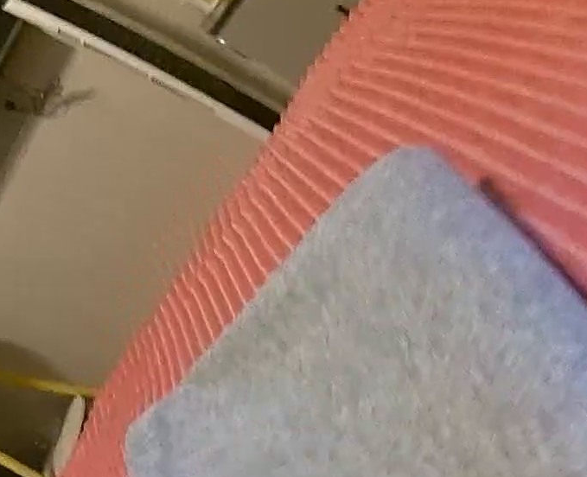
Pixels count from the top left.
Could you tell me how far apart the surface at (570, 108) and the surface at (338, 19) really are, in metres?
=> roughly 1.189 metres
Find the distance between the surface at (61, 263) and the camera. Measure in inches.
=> Around 77.9 inches.
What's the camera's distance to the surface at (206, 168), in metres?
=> Roughly 1.931 metres.
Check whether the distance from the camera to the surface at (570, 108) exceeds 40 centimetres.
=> no
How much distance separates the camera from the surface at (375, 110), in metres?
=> It's roughly 0.430 metres from the lens.
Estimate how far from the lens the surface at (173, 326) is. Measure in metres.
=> Around 0.571 metres.
